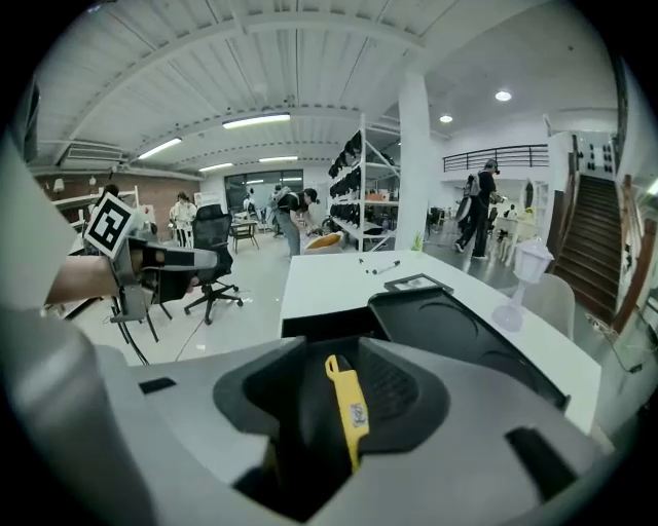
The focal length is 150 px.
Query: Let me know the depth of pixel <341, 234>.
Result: About 282.3 cm.
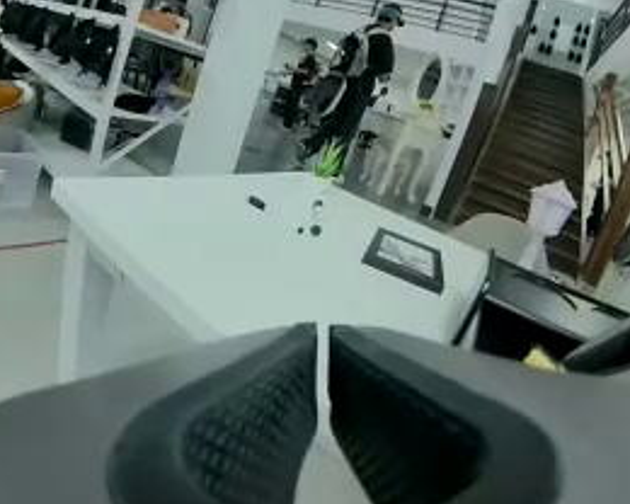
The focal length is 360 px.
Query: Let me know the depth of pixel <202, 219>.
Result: About 45.3 cm.
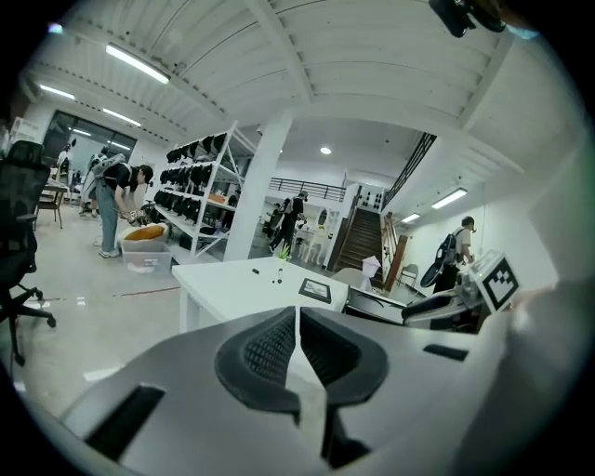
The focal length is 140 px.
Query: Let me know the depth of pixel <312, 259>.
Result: About 366.4 cm.
